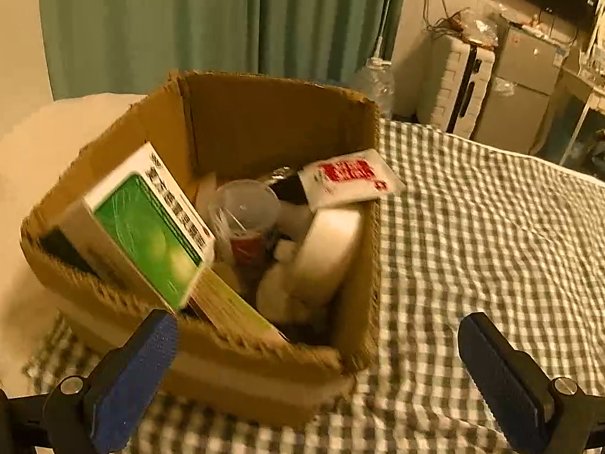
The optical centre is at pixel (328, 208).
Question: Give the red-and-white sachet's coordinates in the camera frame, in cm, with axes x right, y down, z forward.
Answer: (2.2, -2.4, 22.0)

